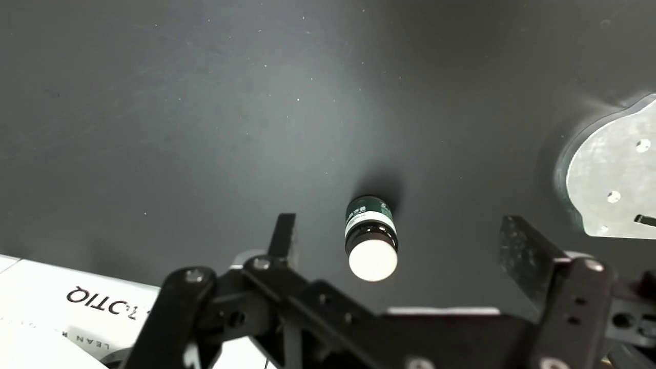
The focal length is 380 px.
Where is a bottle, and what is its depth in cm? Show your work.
Pixel: (371, 225)
Opposite edges: (345, 239), (397, 237)
Apparent size = sqrt((397 - 345)^2 + (239 - 237)^2) = 52 px
True size ≈ 6.1 cm
Depth = focal length * true size / apparent size = 380 * 6.1 / 52 = 44.6 cm
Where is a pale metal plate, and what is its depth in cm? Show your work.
Pixel: (615, 176)
Opposite edges: (610, 116), (610, 237)
Apparent size = 237 - 116 = 121 px
True size ≈ 16.4 cm
Depth = focal length * true size / apparent size = 380 * 16.4 / 121 = 51.5 cm
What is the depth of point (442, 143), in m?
0.490
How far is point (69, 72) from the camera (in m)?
0.477
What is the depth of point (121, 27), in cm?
45.5
